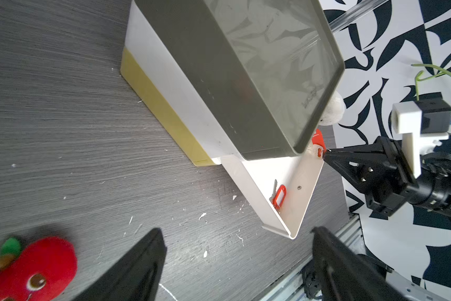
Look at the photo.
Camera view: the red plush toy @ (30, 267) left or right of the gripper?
left

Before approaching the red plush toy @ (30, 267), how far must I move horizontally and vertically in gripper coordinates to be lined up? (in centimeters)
19.8 left; 9.2 down

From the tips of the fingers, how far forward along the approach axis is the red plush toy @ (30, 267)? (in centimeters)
3.7

